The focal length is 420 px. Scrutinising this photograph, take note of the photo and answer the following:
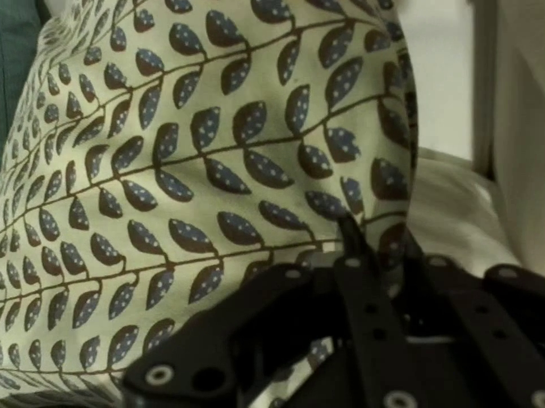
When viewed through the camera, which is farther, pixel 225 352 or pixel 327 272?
pixel 327 272

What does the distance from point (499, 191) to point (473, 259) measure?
0.453ft

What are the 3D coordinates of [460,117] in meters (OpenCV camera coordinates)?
(0.205, -0.094, 0.444)

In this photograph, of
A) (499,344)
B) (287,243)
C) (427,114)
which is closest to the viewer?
(499,344)

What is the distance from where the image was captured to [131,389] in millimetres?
79

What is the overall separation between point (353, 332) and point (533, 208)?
336 millimetres

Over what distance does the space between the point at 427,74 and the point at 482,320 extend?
0.379 meters

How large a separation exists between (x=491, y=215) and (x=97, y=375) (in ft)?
1.238

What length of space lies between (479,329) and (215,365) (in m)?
0.057

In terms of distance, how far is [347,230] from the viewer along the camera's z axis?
0.150 meters

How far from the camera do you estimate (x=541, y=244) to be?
0.344m

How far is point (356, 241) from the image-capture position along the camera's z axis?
145 mm

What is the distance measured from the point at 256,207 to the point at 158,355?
0.088m

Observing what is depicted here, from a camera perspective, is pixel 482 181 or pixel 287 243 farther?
pixel 482 181

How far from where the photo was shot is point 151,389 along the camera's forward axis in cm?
8.1

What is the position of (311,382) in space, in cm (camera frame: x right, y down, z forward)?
(0.8, 3.6, 8.4)

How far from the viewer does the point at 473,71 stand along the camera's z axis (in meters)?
0.405

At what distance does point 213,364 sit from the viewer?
88 mm

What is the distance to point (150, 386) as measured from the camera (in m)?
0.081

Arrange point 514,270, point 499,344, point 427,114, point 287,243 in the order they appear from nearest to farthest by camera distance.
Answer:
point 499,344 → point 514,270 → point 287,243 → point 427,114

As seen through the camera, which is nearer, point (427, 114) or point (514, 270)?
point (514, 270)

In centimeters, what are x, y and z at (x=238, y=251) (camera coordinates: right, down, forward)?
(-1.4, 2.0, 17.3)

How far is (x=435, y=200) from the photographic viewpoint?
406 millimetres
